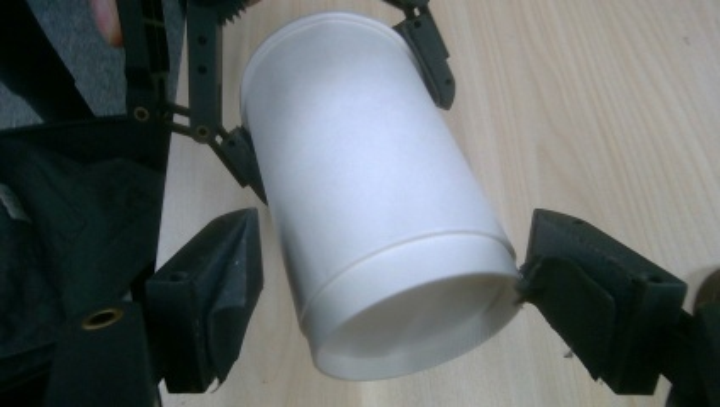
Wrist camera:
* **distant one of the surface at <549, 292>, the surface at <629, 173>:** the surface at <629, 173>
* **distant one of the surface at <318, 336>, the surface at <705, 216>:** the surface at <705, 216>
* **distant one of the surface at <24, 85>, the surface at <469, 124>:** the surface at <24, 85>
